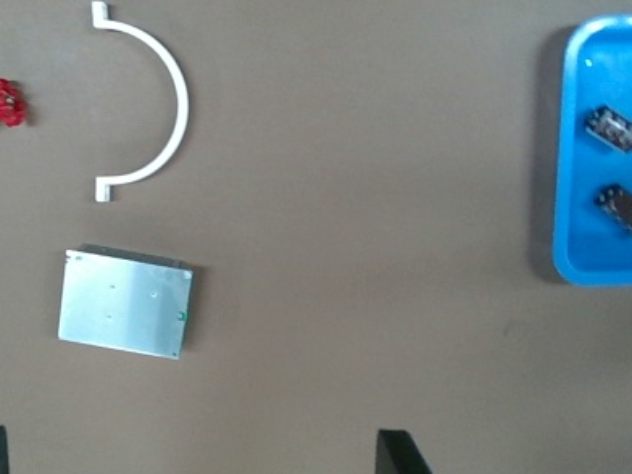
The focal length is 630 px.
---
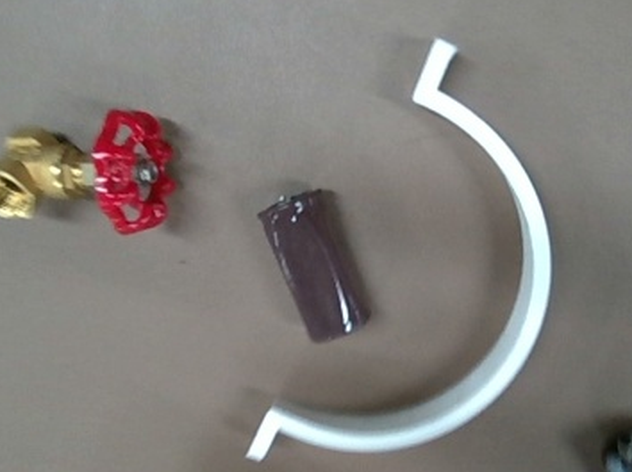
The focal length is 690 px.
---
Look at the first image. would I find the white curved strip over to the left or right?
left
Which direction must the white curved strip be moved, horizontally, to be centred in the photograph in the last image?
left
